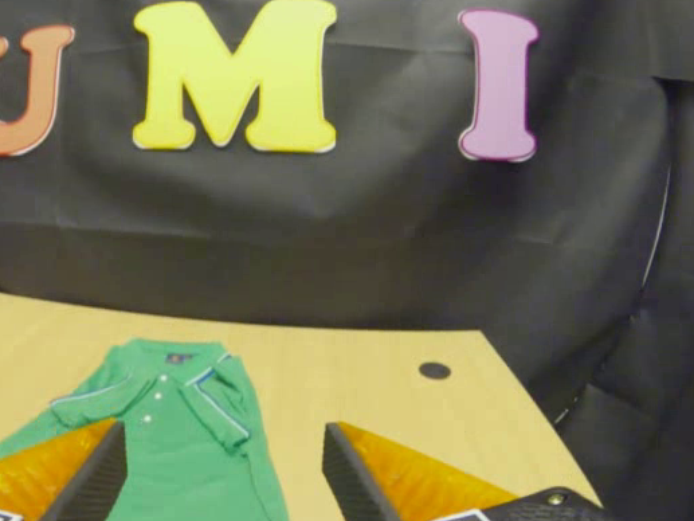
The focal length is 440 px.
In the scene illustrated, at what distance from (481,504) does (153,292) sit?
786mm

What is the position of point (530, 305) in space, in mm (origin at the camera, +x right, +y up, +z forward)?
(406, -111, 875)

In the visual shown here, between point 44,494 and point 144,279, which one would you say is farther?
point 144,279

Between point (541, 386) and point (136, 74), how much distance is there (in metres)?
1.177

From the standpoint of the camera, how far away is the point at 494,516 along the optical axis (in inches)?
3.17

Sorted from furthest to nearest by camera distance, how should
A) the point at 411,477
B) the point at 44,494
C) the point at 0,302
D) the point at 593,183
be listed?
the point at 593,183 > the point at 0,302 > the point at 411,477 > the point at 44,494

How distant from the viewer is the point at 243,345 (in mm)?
706

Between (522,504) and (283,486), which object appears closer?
(522,504)

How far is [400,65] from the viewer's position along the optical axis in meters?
0.701

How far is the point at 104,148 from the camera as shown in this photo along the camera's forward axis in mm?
676

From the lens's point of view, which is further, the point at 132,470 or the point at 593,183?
the point at 593,183

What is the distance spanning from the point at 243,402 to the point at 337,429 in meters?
0.432

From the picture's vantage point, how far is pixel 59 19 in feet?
1.945

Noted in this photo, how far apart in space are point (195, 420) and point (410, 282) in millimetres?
492

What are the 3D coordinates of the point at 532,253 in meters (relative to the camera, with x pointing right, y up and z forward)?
(0.391, 0.012, 0.841)

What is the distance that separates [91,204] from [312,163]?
0.423m

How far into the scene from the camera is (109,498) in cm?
10.6

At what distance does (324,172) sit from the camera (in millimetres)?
733

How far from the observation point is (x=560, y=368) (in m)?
0.942

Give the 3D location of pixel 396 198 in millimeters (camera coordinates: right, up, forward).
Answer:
(92, 124, 763)

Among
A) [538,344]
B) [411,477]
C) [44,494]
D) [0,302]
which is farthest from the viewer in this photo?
[538,344]

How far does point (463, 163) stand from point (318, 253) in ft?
1.076

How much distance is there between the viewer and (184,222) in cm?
72.6
